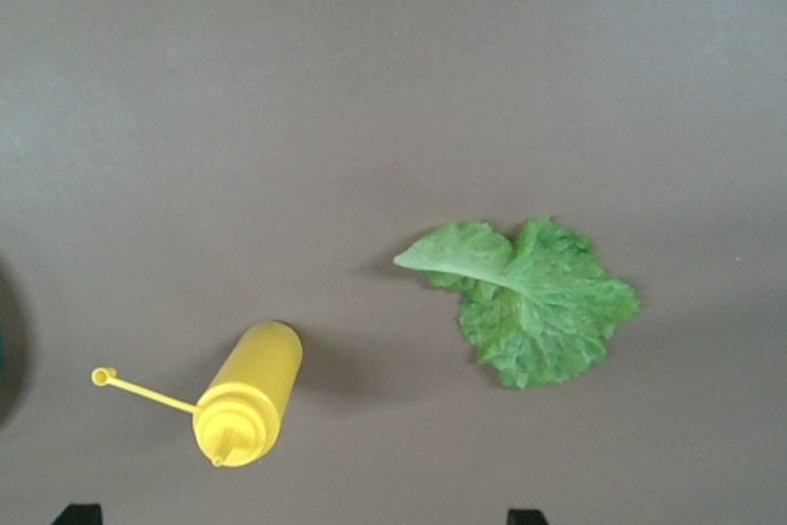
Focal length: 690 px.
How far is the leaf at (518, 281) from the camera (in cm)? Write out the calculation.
Actual size ≈ 13.9 cm
Opposite edges: (467, 222), (590, 365)
Apparent size = √((590 − 467)² + (365 − 222)²) = 189 px
Distance = focal length × actual size ÷ apparent size = 690 × 13.9 ÷ 189 = 50.7 cm
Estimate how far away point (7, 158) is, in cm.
49.1
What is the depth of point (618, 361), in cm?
50.0
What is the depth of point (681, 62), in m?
0.460
